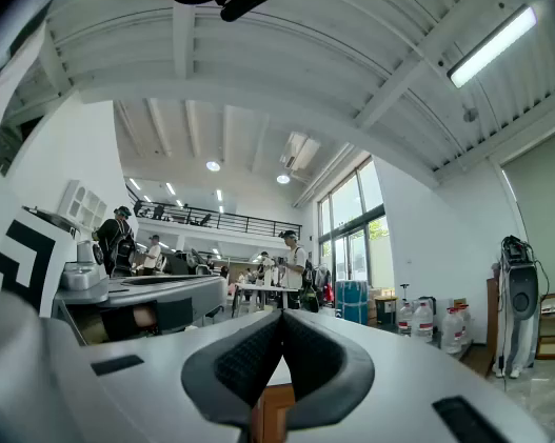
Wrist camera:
Is the point at x=372, y=247 set back farther from the camera than the point at x=224, y=120? Reply YES or NO.

NO

For the point at x=206, y=195 and the point at x=419, y=320, whose distance to the camera is larger?

The point at x=206, y=195

Say the depth of the point at x=318, y=266. A rough figure will do. Don't use digits.

Five hundred nineteen centimetres

At what distance from the camera does the point at x=371, y=262 appear? A rough figure will do. Don't use digits.

Three hundred fifty-six centimetres

What's the range from the camera to the point at x=387, y=227? A rough figure will do. Don't use digits.

Three hundred twenty-nine centimetres

How much is the distance from the point at x=419, y=320 to the point at x=224, y=120? A rough figure will do. Don't use digits.

Six hundred ninety-five centimetres

